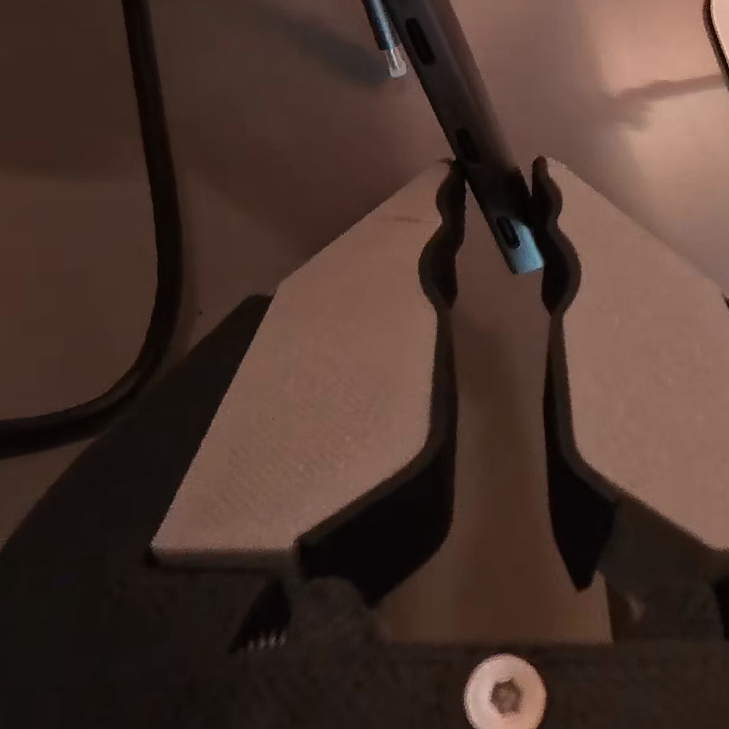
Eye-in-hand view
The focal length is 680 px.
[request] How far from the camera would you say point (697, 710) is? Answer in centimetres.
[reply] 5.1 centimetres
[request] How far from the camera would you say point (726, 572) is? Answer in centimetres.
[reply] 6.2 centimetres
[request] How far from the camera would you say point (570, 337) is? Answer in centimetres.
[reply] 8.7 centimetres
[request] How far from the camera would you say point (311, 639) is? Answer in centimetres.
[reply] 6.4 centimetres
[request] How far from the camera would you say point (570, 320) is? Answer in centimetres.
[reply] 8.9 centimetres
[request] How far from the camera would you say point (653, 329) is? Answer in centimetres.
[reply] 8.4 centimetres
